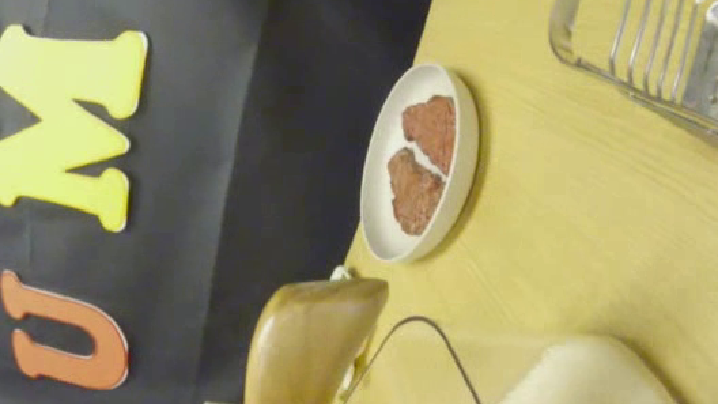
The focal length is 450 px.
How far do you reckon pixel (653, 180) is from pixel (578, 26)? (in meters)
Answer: That's roughly 0.136 m.
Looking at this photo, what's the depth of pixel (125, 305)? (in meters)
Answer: Looks like 0.692 m.
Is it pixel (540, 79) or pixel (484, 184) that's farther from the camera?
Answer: Pixel (484, 184) is further.
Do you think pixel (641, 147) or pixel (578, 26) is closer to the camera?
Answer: Pixel (641, 147), I think.
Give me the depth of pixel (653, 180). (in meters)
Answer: Looks like 0.192 m.
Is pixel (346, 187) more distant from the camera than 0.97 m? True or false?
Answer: false
